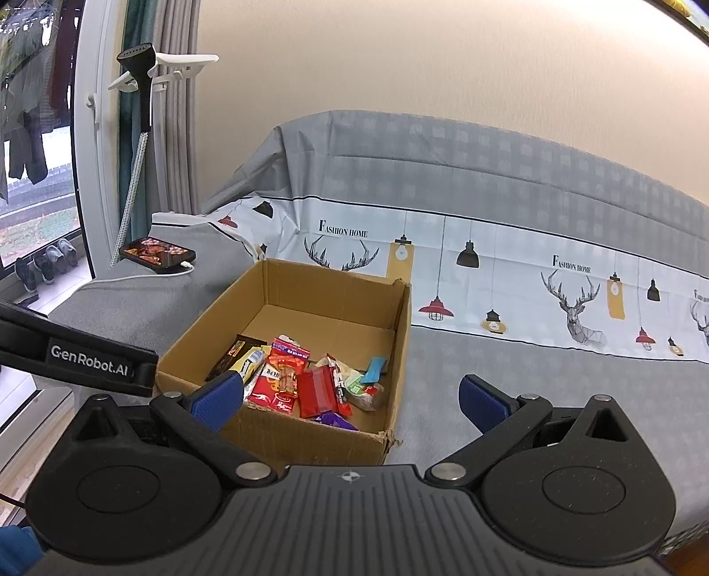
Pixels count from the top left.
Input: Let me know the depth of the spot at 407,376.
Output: 21.9 inches
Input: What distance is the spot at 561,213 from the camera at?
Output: 28.5 inches
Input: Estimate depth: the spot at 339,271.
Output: 23.4 inches
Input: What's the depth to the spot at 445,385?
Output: 21.2 inches
